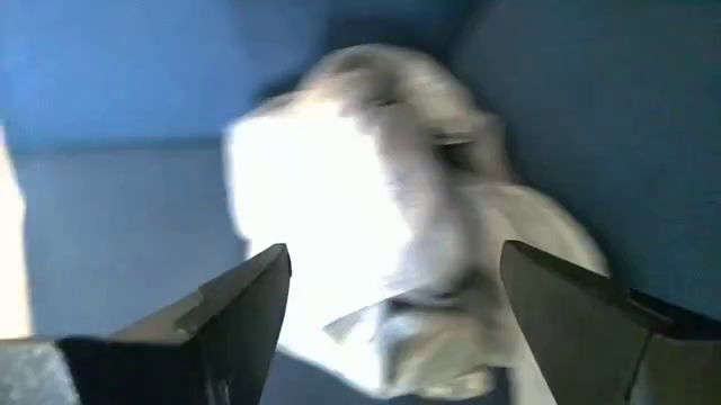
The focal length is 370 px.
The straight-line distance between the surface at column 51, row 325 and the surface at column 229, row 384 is 0.220 meters.
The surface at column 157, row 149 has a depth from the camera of 0.285 meters.
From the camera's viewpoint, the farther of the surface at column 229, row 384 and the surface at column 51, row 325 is the surface at column 51, row 325.
